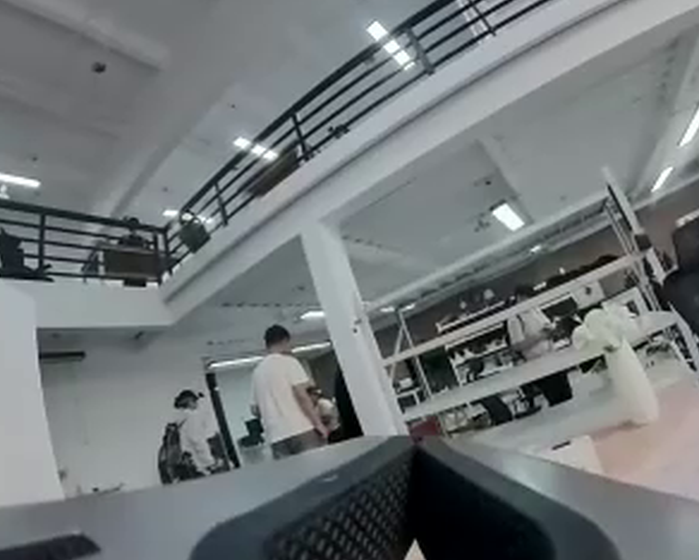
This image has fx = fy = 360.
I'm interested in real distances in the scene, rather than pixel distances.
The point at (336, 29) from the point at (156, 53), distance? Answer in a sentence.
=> The distance separating the point at (336, 29) and the point at (156, 53) is roughly 2.69 m.
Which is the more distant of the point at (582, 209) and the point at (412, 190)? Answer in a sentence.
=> Between the point at (582, 209) and the point at (412, 190), the one lying at greater depth is the point at (412, 190).
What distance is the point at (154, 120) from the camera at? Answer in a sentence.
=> In camera coordinates, the point at (154, 120) has a depth of 5.01 m.
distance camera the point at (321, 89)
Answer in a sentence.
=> The point at (321, 89) sits 3.16 m from the camera.
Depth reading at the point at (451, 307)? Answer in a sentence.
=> The distance between the lens and the point at (451, 307) is 6.82 m.
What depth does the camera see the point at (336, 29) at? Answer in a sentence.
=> From the viewpoint of this photo, the point at (336, 29) is 4.84 m away.
